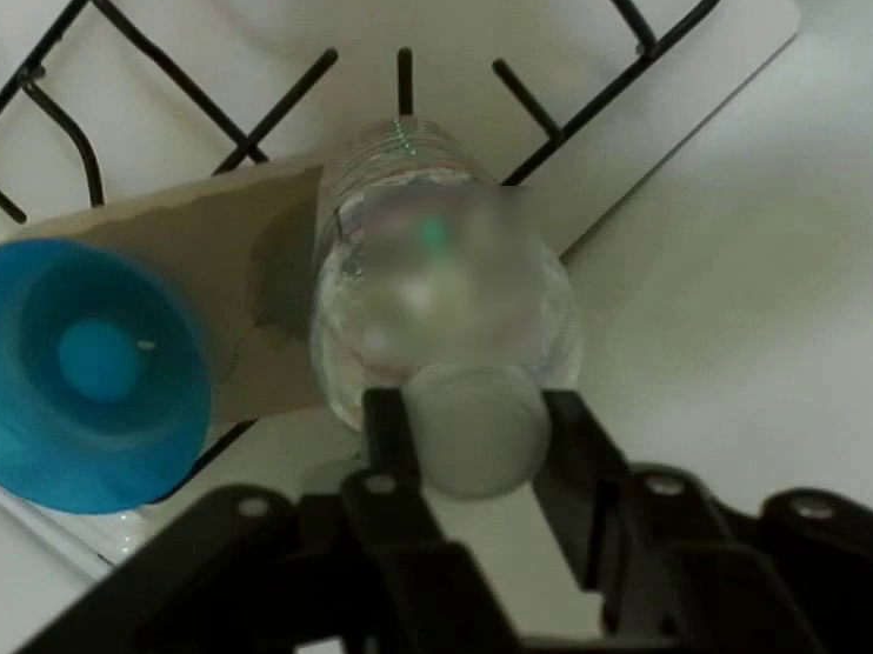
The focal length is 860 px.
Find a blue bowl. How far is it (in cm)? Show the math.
Position in the image: (66, 352)
Edges: (33, 501), (106, 252)
Span in pixels = √((106 − 33)² + (501 − 252)²) = 259 px
Real span ≈ 11.6 cm
Depth = focal length × real span ÷ span in pixels = 860 × 11.6 ÷ 259 = 38.5 cm
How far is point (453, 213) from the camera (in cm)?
19.9
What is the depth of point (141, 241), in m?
0.38
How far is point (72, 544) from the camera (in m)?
0.59
